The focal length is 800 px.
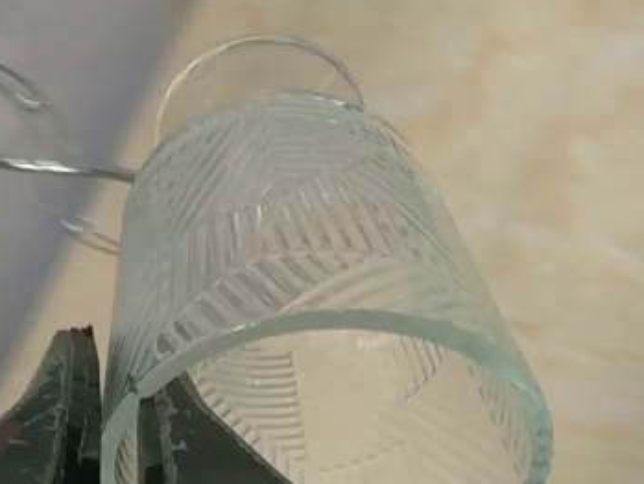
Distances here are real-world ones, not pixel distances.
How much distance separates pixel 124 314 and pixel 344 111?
5.7 centimetres

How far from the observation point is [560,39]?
1.807 feet

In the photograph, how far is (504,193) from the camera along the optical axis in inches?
20.47

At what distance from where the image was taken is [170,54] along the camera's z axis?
891 mm

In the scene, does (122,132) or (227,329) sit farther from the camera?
(122,132)

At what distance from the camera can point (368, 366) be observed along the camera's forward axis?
165 mm

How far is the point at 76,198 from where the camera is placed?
2.718ft

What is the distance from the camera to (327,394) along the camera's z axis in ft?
0.536

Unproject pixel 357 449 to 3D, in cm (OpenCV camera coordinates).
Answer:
(0.6, 4.0, 15.9)

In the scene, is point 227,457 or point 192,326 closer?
point 227,457

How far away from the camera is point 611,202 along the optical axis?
0.479 m

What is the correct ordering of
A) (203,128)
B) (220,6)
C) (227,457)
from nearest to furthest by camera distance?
1. (227,457)
2. (203,128)
3. (220,6)

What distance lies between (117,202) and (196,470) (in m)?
0.696

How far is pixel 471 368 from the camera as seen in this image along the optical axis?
153mm

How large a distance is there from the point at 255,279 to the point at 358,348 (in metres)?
0.055

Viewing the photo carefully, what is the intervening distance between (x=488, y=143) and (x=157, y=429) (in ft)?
1.554

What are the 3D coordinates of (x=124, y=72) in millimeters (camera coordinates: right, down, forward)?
(-215, -186, 851)

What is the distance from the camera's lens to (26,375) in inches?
28.03

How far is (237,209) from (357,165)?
0.076 feet

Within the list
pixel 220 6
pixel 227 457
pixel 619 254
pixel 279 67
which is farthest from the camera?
pixel 220 6

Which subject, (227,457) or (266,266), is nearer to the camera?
(227,457)

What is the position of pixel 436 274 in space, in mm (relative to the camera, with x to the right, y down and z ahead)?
(16, 5, 126)

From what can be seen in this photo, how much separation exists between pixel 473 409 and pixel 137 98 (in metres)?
0.776
